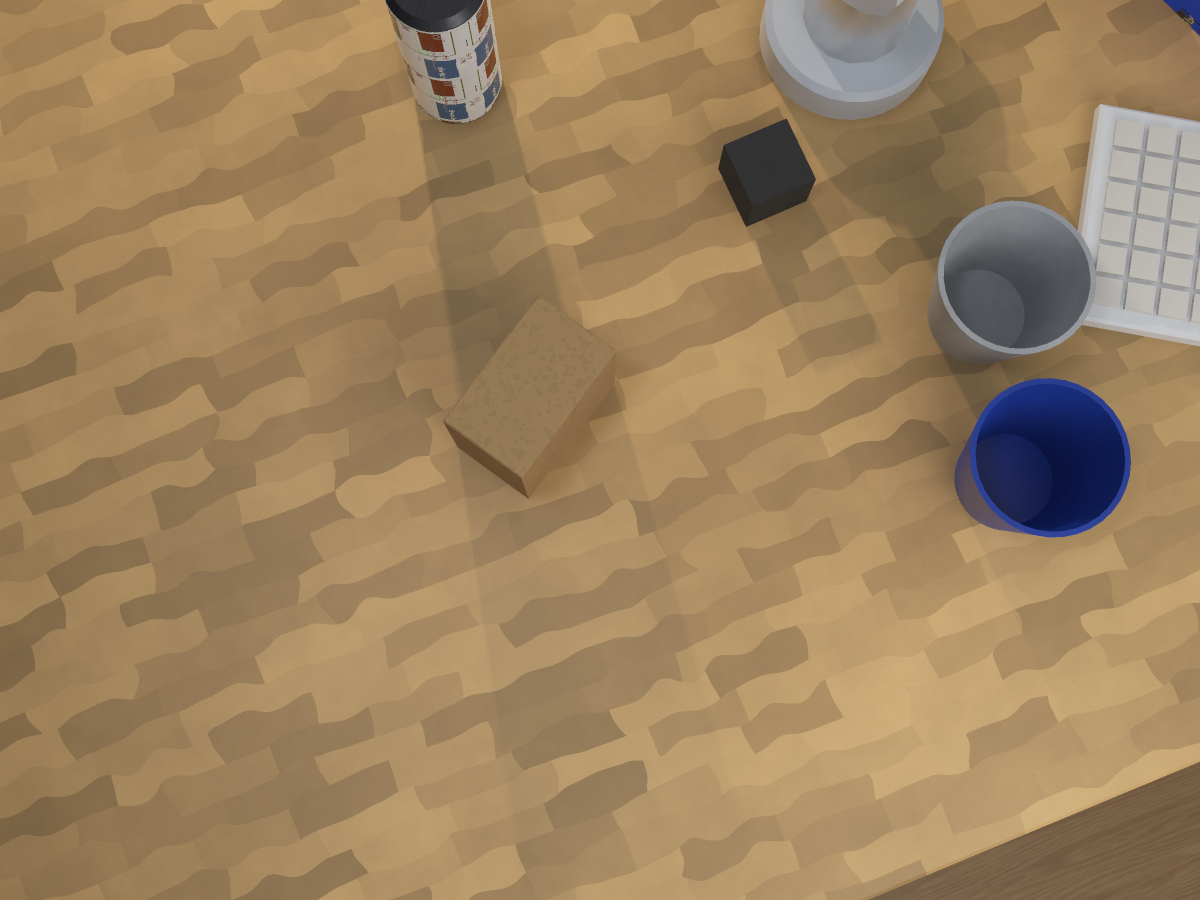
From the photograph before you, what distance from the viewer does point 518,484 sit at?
0.810 meters

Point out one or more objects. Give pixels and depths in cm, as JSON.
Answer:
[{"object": "cup", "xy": [1044, 460], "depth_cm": 85.3}]

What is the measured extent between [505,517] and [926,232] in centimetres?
29.5

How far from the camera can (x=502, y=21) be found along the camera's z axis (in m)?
0.897

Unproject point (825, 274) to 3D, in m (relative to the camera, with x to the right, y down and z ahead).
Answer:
(0.131, -0.102, 0.873)

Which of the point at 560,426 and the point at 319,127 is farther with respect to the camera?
the point at 319,127

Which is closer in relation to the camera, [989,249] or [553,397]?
[553,397]

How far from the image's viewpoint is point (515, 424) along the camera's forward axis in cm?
77.0

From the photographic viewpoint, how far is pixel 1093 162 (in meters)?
0.871

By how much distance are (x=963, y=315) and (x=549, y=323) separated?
251mm

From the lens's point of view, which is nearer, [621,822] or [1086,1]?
[621,822]

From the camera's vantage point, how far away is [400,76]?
89.1cm

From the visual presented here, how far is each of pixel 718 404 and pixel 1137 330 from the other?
9.52 inches

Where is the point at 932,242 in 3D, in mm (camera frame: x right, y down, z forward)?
(193, -121, 876)

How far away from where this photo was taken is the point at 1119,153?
2.846ft

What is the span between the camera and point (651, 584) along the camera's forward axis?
0.845 meters

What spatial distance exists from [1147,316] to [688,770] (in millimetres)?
365

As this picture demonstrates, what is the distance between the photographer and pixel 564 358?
2.544 ft
